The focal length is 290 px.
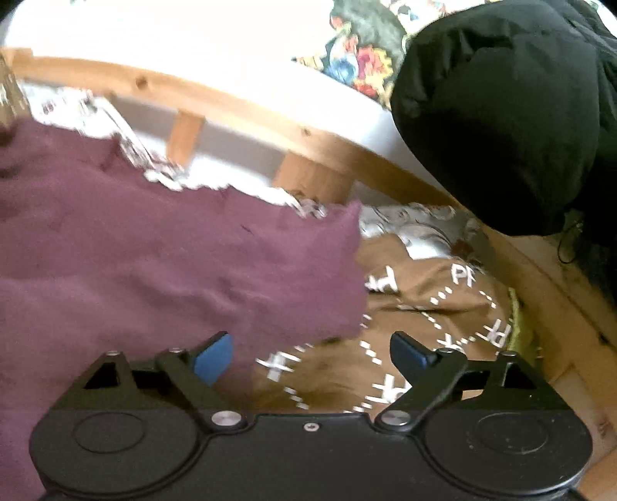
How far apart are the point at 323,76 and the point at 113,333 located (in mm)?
482

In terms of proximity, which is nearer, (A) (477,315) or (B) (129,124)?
(A) (477,315)

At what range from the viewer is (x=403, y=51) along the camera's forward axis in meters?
0.39

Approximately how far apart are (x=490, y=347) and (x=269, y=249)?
23.3 centimetres

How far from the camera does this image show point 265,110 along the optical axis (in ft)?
1.26

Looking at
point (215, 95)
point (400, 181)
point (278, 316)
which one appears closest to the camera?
point (278, 316)

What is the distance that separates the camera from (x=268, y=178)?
470mm

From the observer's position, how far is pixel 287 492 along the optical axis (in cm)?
3.6

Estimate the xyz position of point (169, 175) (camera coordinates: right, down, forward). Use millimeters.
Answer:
(-204, -130, 360)

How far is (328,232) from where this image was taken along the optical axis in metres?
0.25

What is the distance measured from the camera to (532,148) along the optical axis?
0.17 m

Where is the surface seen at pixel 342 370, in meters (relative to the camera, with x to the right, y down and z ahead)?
(0.024, 0.084, 0.218)

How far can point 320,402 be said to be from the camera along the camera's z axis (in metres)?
0.20

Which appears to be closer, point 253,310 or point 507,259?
point 253,310

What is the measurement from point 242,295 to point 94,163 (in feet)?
0.99

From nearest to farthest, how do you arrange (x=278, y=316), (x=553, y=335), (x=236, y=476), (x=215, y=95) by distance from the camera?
(x=236, y=476), (x=278, y=316), (x=553, y=335), (x=215, y=95)

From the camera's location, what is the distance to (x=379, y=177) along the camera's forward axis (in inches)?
17.70

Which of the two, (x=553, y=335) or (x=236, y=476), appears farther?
(x=553, y=335)

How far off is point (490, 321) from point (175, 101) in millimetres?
511

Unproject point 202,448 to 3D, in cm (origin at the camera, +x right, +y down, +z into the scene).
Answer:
(-2.1, 3.5, 4.4)

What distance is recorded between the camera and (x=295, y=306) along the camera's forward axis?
19.7 cm

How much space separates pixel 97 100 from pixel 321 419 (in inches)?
21.44

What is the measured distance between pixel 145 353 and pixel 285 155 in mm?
371
